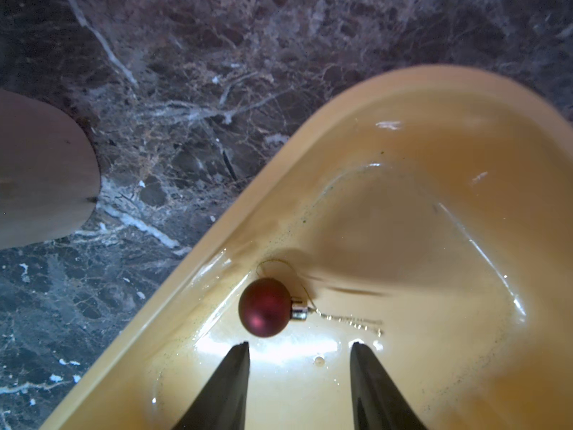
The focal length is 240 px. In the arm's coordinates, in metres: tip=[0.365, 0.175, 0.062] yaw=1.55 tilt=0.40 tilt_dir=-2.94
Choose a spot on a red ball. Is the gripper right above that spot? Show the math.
Red ball: pixel (266, 299)
Spot straight below the gripper: (306, 309)
Offset right in the image ≈ -0.019 m
Offset up in the image ≈ 0.012 m
Image right, in the arm's axes = (cos(yaw), sin(yaw)) = (cos(1.55), sin(1.55)) = (0.021, 1.000)
Image up, in the arm's axes = (-sin(yaw), cos(yaw)) = (-1.000, 0.021)
Move = offset right * image right + offset up * image up = -0.019 * (0.021, 1.000) + 0.012 * (-1.000, 0.021) = (-0.012, -0.019) m
Goal = tip + move = (0.365, 0.175) + (-0.012, -0.019) = (0.353, 0.156) m
Distance to move = sqrt((-0.012)^2 + (-0.019)^2) = 0.022 m
Lined up (within 0.02 m)? 0.022 >= 0.02, so no
